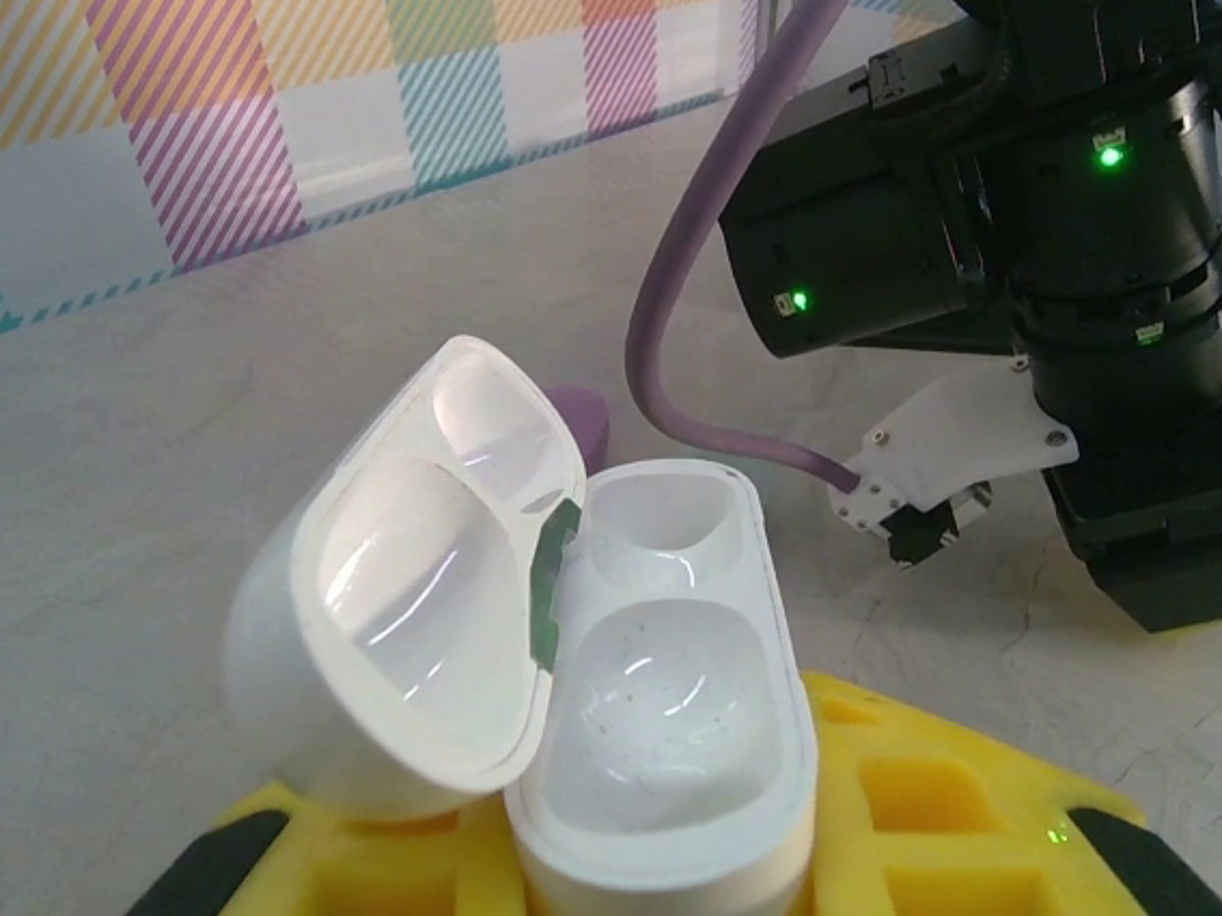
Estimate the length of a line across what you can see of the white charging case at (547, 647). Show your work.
Real size ~ 3.9 cm
Opposite edges: (292, 515), (813, 785)
Size in the image = sqrt((813 - 292)**2 + (785 - 515)**2) = 587 px
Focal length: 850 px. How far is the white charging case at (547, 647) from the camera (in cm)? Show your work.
Distance from the camera = focal length * real size / size in the image = 850 * 3.9 / 587 = 5.6 cm
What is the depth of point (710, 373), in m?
0.425
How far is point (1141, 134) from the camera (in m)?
0.192
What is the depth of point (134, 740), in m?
0.256
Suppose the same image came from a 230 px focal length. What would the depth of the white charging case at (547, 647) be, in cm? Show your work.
Distance from the camera = focal length * real size / size in the image = 230 * 3.9 / 587 = 1.5 cm
